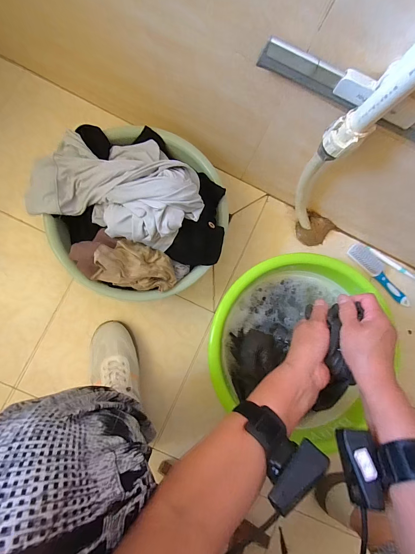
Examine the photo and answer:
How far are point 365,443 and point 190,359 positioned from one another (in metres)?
0.36

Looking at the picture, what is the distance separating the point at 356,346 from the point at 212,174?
0.37 meters

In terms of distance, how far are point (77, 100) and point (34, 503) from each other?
72.0cm

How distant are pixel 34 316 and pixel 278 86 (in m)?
0.59

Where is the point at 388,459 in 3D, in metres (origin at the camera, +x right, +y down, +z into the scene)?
(0.189, 0.190, 0.291)

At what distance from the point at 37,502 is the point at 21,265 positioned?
1.738 ft

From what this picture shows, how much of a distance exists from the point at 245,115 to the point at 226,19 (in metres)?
0.14

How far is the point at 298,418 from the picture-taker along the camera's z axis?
12.76 inches

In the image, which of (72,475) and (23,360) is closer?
(72,475)

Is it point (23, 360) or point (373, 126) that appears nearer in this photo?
point (373, 126)

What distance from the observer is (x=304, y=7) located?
28.3 cm

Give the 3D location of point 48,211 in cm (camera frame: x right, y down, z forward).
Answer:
(-26.1, -10.6, 45.7)

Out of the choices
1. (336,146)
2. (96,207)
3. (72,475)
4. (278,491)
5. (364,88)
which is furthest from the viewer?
(96,207)

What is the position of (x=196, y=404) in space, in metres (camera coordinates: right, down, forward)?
(-0.024, 0.266, 0.585)

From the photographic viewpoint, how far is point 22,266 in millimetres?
569

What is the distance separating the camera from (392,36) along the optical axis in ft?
0.89

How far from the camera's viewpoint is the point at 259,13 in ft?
1.01

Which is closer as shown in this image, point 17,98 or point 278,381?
point 278,381

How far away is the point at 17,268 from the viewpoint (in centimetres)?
56.9

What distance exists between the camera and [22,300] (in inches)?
22.44

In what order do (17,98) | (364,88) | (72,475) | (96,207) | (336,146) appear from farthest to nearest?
(17,98)
(96,207)
(336,146)
(364,88)
(72,475)

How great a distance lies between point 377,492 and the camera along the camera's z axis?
0.27 meters

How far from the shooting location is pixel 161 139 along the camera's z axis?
1.690 feet
